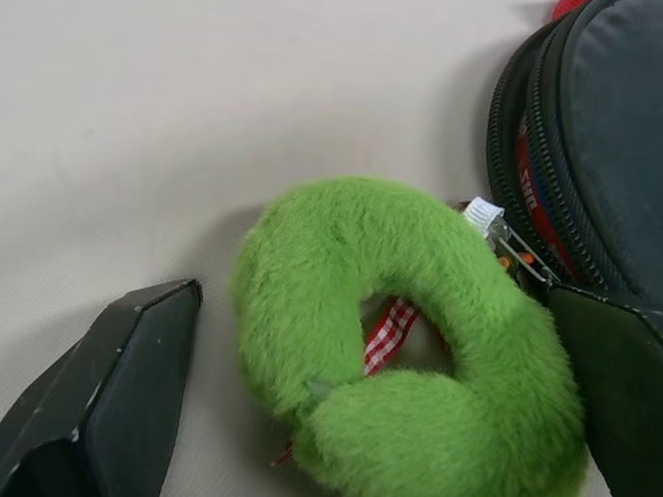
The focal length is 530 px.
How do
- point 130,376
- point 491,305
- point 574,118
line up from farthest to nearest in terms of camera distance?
1. point 574,118
2. point 491,305
3. point 130,376

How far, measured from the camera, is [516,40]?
154mm

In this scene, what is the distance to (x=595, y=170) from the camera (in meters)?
0.111

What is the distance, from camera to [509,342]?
0.283 ft

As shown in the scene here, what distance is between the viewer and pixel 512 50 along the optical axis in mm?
152

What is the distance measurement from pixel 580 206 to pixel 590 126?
0.076 feet

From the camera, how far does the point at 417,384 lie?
84mm

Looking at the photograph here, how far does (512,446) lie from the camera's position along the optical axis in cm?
7.9

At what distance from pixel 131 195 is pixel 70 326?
3.0cm

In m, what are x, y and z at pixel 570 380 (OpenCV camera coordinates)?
(0.040, 0.022, 0.086)

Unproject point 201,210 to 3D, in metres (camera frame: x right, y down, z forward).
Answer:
(-0.028, -0.008, 0.112)

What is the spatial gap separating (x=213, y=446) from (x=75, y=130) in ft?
0.243

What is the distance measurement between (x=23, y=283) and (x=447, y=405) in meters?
0.081

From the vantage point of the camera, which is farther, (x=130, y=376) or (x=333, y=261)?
(x=333, y=261)

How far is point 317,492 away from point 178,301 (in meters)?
0.042

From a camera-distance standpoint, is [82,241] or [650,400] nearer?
[650,400]

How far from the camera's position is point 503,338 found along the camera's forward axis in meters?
0.087

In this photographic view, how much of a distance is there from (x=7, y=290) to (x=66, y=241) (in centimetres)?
1.4

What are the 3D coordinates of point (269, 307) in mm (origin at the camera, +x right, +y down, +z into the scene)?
(-10, 10, 84)

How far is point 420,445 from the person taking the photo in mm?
78

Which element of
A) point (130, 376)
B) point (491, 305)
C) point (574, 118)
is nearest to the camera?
point (130, 376)

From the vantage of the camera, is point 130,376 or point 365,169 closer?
point 130,376

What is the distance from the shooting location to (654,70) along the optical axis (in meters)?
0.130
